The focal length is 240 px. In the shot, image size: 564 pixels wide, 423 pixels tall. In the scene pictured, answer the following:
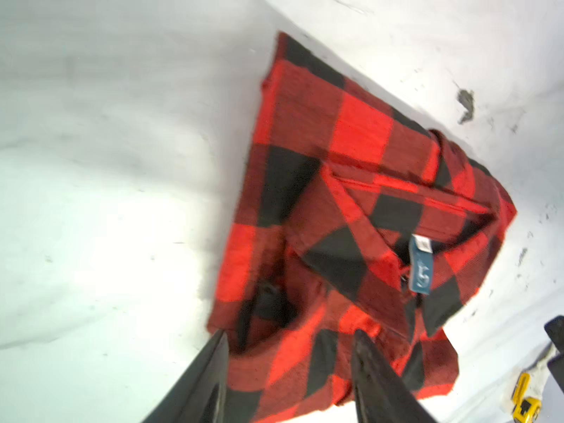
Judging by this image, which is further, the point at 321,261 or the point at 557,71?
the point at 557,71

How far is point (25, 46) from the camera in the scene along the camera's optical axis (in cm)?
10.7

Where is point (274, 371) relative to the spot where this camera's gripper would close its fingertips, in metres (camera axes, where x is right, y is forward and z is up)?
(-0.008, 0.034, -0.030)

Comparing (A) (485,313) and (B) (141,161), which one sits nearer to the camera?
(B) (141,161)

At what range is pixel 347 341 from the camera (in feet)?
0.584

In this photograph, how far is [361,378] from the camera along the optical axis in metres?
0.082

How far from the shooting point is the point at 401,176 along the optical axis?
15.5 centimetres

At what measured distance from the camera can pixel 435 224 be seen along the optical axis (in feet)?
0.531

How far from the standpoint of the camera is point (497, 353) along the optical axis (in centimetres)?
37.2

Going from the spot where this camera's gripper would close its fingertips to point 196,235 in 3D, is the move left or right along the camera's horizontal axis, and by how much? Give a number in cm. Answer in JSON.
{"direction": "left", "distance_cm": 5.8}

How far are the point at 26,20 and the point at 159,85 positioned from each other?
0.168 feet

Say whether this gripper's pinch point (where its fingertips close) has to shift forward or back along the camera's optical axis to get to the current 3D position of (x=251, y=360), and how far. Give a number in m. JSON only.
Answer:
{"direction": "forward", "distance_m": 0.024}

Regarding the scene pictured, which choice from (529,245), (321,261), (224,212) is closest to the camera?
(321,261)

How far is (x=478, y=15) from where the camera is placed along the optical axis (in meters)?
0.184

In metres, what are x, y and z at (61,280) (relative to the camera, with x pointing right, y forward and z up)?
(-0.119, 0.136, -0.035)

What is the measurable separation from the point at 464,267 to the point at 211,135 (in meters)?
0.198

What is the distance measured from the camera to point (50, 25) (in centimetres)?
10.8

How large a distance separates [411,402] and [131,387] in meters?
0.183

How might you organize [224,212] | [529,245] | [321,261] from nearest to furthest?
[321,261]
[224,212]
[529,245]

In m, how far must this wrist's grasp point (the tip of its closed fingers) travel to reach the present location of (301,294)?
0.039

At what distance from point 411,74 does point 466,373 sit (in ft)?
1.369

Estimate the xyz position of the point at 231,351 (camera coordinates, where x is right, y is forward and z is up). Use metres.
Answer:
(-0.026, 0.127, -0.069)

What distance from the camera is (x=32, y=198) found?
0.122 metres

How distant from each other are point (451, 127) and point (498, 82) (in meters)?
0.068

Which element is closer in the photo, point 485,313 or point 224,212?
point 224,212

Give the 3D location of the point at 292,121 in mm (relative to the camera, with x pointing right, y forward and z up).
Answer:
(6, 123, 44)

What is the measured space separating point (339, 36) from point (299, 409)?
9.15 inches
